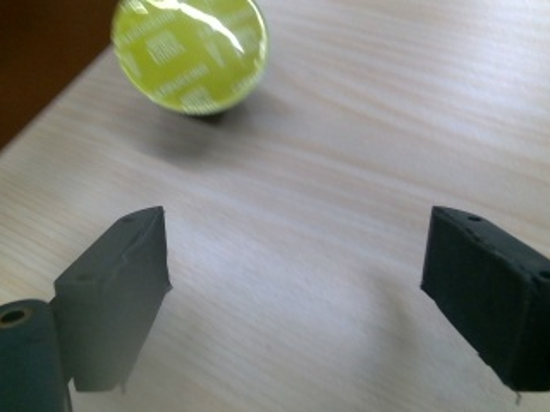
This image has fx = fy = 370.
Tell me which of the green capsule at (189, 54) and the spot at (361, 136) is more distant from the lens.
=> spot at (361, 136)
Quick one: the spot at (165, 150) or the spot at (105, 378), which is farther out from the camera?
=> spot at (165, 150)
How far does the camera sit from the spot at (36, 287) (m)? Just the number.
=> 0.124
